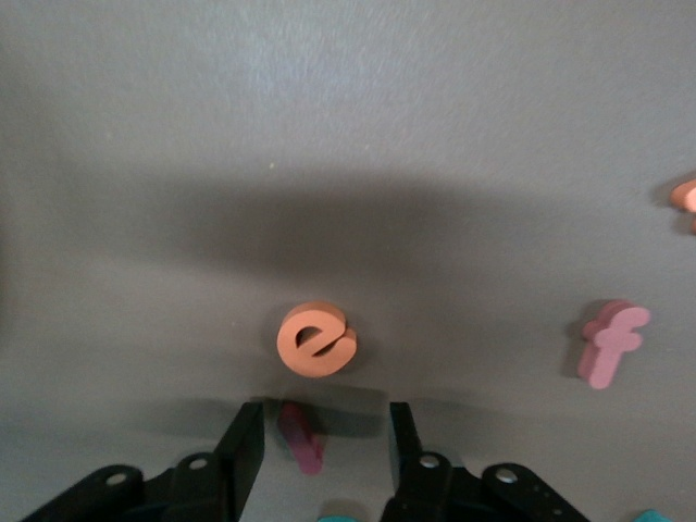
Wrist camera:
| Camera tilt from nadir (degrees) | 16 |
